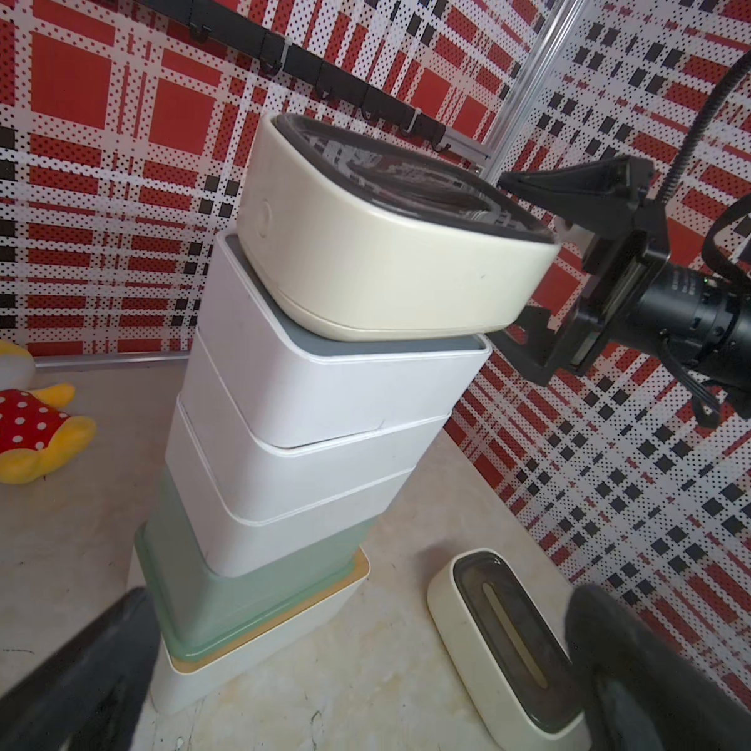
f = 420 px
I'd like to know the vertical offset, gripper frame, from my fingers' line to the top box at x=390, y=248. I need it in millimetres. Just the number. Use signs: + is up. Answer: 49
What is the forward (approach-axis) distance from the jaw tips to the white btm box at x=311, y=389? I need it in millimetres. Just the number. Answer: 125
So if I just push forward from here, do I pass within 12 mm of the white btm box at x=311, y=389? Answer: No
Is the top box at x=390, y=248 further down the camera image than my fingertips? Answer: No
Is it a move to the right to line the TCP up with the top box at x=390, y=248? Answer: Yes
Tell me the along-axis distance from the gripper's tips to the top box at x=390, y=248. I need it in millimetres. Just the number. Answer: 125
